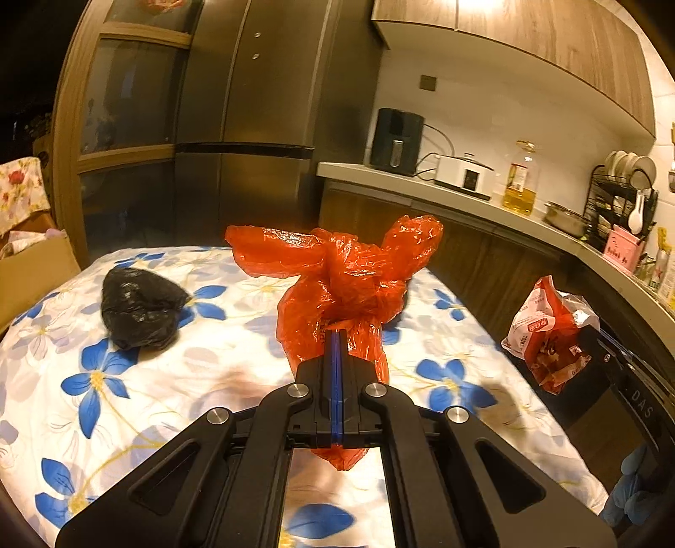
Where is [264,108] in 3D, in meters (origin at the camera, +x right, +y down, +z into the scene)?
(-0.240, -0.560, 0.721)

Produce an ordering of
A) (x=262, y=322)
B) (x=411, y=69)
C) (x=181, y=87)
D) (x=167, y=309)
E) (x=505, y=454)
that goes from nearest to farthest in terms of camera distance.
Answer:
(x=505, y=454)
(x=167, y=309)
(x=262, y=322)
(x=181, y=87)
(x=411, y=69)

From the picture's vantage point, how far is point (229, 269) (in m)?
0.389

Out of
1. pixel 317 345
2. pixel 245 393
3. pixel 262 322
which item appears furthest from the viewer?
pixel 262 322

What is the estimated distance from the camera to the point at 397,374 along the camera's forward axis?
0.814 feet

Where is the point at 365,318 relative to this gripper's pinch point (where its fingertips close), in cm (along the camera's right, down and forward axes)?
(1.6, -1.2, 0.9)

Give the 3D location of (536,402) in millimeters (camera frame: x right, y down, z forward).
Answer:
(257, 163, 229)

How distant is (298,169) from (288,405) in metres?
0.804

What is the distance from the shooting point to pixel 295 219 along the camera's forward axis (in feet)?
2.794

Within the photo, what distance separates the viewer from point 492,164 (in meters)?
1.077

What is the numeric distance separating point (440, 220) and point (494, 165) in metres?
0.673

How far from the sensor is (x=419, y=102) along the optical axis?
3.596ft

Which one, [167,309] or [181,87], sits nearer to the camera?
[167,309]

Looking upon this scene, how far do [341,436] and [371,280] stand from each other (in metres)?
0.084

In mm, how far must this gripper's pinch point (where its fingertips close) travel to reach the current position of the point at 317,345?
9

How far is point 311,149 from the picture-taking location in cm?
78.8

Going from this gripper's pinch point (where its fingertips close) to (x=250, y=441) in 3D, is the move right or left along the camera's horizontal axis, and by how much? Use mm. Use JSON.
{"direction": "left", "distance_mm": 22}

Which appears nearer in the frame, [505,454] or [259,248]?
[505,454]

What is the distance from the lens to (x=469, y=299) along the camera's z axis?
0.852 m

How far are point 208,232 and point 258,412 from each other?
3.581ft

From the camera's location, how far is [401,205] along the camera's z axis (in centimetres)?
82.7

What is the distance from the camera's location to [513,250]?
730mm

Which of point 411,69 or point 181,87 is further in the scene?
point 411,69

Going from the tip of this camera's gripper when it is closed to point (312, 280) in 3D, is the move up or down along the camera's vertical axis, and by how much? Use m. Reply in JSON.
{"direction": "up", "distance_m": 0.032}

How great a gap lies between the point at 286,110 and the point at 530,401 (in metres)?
0.925

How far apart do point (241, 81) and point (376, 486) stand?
1.084 meters

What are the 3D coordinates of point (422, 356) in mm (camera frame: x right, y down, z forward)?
(101, 94, 281)
